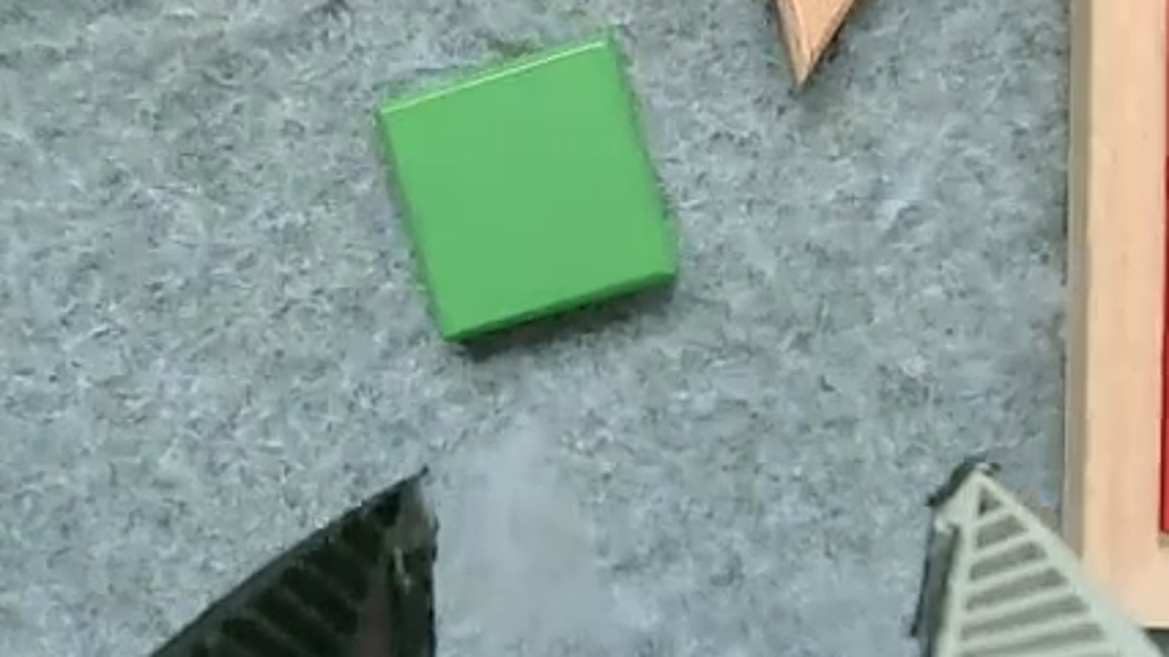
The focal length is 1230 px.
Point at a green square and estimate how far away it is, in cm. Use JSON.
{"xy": [524, 179], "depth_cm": 17.3}
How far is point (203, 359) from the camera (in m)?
0.193
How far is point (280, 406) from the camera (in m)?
0.192
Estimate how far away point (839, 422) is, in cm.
17.9
